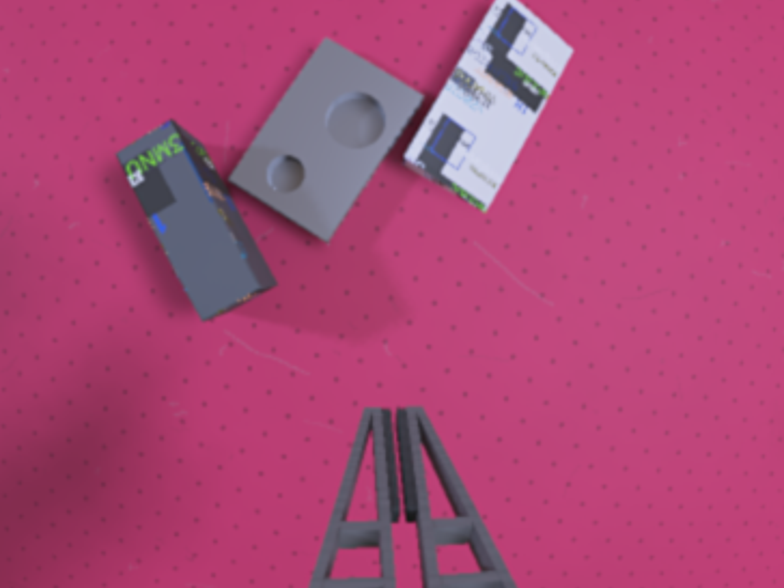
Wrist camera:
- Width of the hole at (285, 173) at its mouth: 1.8 cm
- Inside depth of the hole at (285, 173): 1.6 cm
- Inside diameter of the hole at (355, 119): 2.8 cm
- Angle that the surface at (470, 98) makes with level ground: 21 degrees
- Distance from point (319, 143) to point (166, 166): 7.4 cm
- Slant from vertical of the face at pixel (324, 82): 90 degrees
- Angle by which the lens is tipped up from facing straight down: 4 degrees
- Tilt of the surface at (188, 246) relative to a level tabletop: 0 degrees
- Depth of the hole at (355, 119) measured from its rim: 1.3 cm
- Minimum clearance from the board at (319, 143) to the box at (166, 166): 0.4 cm
